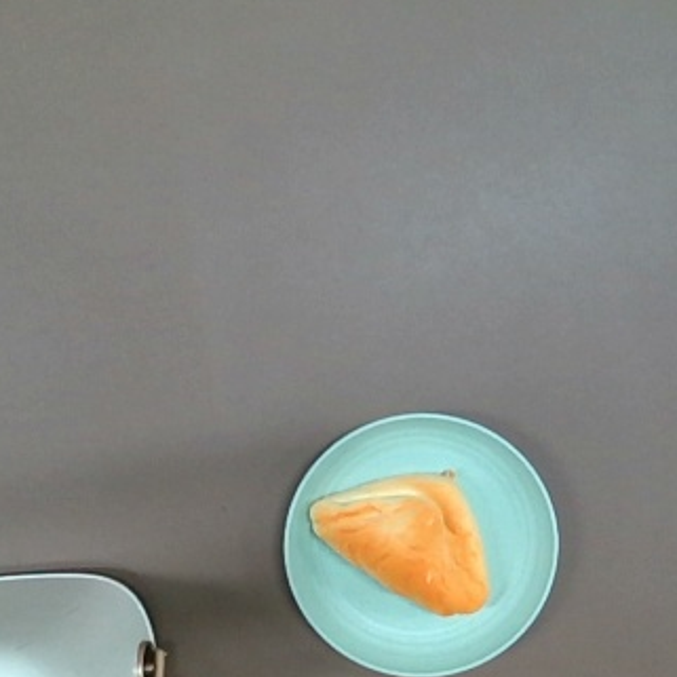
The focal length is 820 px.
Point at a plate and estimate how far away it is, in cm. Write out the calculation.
Position in the image: (370, 625)
Endpoints: (285, 545), (557, 545)
Size in the image = 557 - 285 = 272 px
Physical size ≈ 20.1 cm
Distance from the camera = focal length × physical size / size in the image = 820 × 20.1 / 272 = 60.6 cm
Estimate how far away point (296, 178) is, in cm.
57.6
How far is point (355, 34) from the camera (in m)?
0.559
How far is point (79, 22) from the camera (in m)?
0.562
